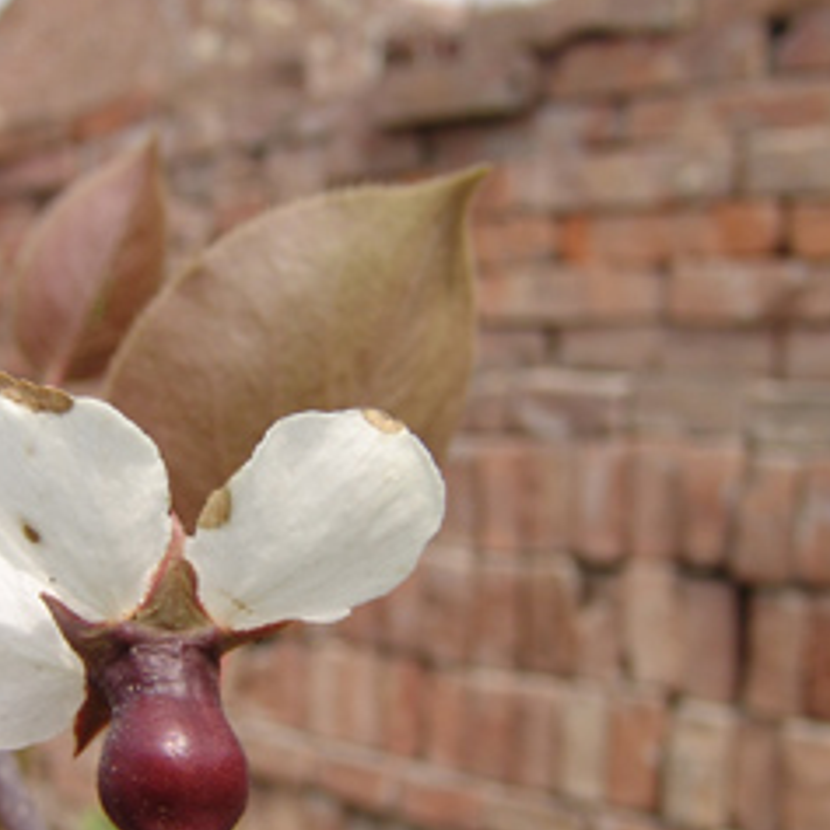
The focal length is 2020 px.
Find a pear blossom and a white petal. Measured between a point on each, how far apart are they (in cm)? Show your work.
Pear blossom: pixel (134, 544), depth ≈ 11.0 cm
White petal: pixel (316, 520), depth ≈ 11.0 cm
Difference in the image plane ≈ 1.0 cm
Depth difference = 11.0 − 11.0 = 0.0 cm
Distance = √(difference in the image plane² + depth difference²) = √(1.0² + 0.0²) = 1.0 cm
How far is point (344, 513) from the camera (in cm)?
11.0
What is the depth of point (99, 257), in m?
0.182
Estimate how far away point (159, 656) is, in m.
0.112
